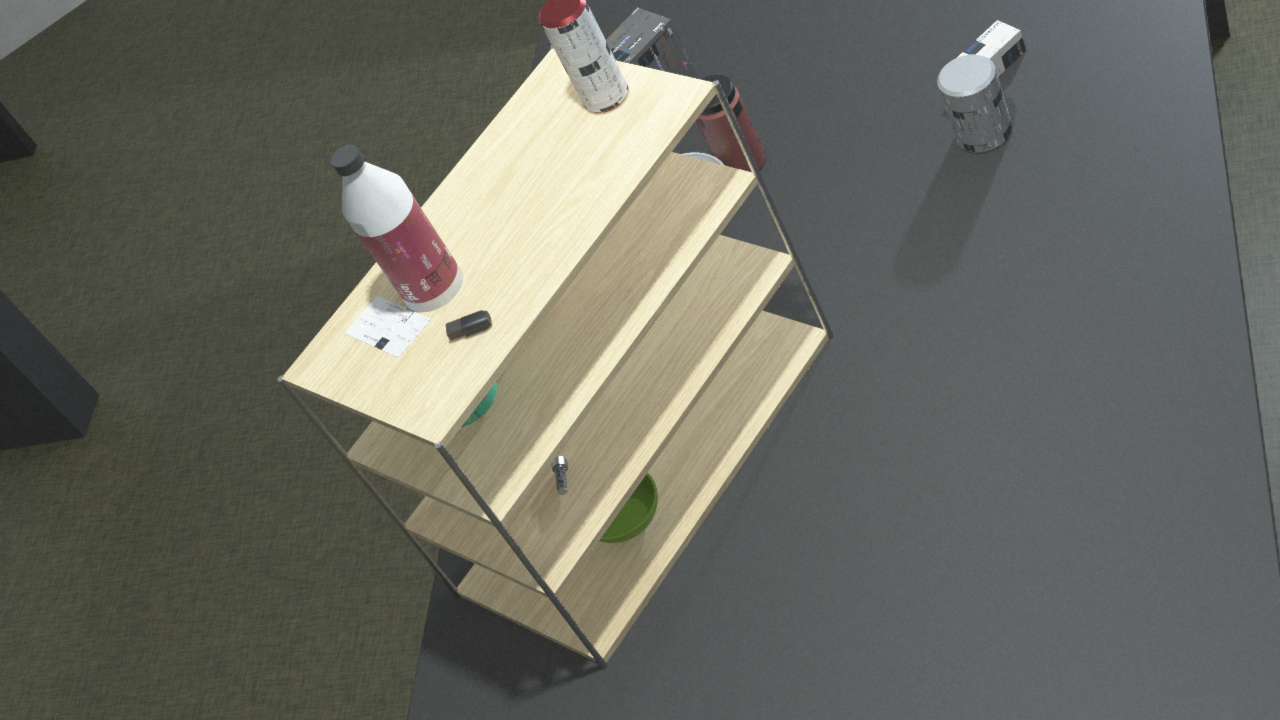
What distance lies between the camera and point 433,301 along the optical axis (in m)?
1.92

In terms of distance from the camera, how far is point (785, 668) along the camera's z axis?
2.03m

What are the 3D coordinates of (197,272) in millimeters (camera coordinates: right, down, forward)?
(-995, -197, 4196)

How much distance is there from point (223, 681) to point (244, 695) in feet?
0.21

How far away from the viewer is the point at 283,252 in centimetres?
413.0

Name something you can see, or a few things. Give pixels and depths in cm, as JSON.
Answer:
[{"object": "jar", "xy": [722, 131], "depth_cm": 246.3}, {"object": "bottle", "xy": [396, 232], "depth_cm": 184.6}]

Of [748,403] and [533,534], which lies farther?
[748,403]

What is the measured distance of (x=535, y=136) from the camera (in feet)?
6.71

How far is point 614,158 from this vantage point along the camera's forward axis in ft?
6.48

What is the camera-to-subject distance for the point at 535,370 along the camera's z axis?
2.03 metres

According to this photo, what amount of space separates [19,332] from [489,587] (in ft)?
6.41

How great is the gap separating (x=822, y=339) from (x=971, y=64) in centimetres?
40.2

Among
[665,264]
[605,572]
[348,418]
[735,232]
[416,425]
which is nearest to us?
[416,425]

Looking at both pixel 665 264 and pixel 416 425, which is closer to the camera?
pixel 416 425

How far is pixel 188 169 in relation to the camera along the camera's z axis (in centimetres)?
445.5

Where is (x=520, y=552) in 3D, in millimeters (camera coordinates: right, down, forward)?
(-124, 200, 1943)

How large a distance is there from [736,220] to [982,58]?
385 millimetres

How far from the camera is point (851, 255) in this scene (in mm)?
2377
